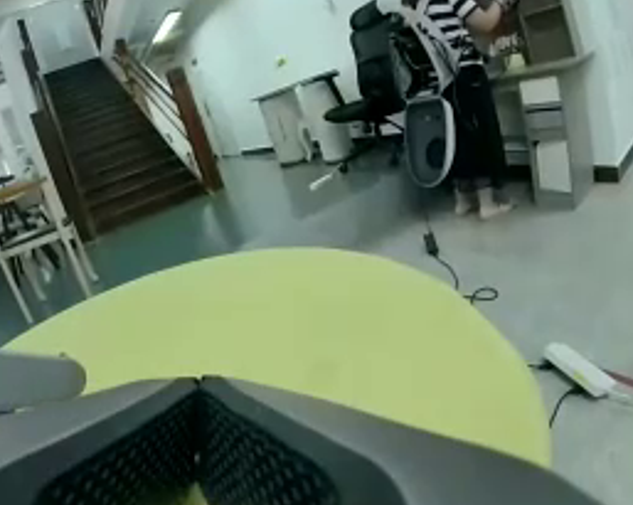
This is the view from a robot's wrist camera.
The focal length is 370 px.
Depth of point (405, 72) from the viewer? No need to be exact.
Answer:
About 195 centimeters from the camera.
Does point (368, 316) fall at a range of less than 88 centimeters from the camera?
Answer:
yep
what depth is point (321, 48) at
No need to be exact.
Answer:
Roughly 320 centimeters from the viewpoint.
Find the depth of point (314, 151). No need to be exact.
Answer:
It's roughly 357 centimeters from the lens.
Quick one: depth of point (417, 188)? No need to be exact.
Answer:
Point (417, 188) sits about 251 centimeters away.
